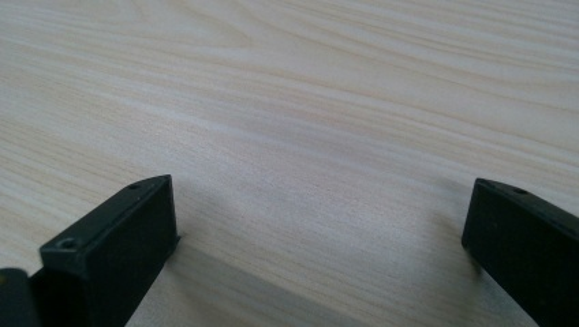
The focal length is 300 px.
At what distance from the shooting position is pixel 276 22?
0.142m

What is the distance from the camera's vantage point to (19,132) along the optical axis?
116mm

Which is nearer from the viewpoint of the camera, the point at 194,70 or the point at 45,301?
the point at 45,301

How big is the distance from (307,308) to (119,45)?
0.452 feet

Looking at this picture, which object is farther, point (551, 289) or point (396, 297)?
point (396, 297)

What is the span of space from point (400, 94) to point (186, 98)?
0.293ft

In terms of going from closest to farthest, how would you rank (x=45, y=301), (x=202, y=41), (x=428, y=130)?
(x=45, y=301)
(x=428, y=130)
(x=202, y=41)

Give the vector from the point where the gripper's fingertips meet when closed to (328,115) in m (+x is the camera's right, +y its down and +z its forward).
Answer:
(0.007, -0.028, 0.007)

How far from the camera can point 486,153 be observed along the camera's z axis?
11.1cm

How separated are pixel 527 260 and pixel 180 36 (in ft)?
0.497

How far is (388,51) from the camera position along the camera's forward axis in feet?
0.438

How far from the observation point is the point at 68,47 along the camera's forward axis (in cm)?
13.5

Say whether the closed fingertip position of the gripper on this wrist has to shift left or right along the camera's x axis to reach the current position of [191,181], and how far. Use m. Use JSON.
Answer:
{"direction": "left", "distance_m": 0.044}

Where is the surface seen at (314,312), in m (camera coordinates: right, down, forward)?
(0.008, 0.045, 0.089)

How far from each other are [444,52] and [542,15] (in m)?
0.057

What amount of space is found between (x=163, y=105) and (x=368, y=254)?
9.7 cm

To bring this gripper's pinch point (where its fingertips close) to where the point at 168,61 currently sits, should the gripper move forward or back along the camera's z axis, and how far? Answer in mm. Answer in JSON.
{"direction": "forward", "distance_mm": 19}

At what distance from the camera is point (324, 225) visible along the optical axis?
101 mm

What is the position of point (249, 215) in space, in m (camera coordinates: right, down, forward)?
(-0.013, 0.018, 0.102)

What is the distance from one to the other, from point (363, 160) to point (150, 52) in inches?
4.17

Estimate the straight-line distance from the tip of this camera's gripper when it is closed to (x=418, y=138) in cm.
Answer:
4.5

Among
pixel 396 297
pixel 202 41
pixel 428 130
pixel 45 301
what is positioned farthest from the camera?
pixel 202 41

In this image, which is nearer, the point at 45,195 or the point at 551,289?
the point at 551,289

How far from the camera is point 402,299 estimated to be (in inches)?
3.57

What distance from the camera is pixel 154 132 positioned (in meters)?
0.116

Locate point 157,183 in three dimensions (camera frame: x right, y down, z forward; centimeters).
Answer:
(-3.0, 0.4, 6.9)

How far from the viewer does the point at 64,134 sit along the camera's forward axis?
116 mm
